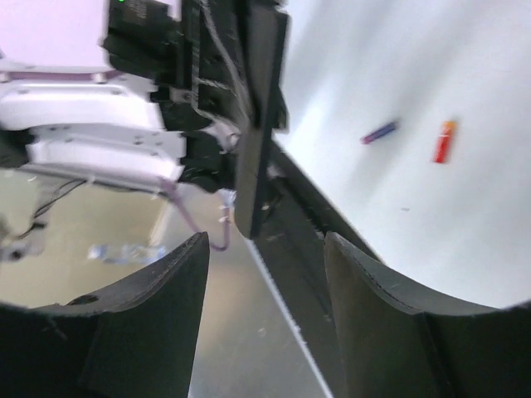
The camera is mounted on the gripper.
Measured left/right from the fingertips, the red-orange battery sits 18.3 centimeters right.
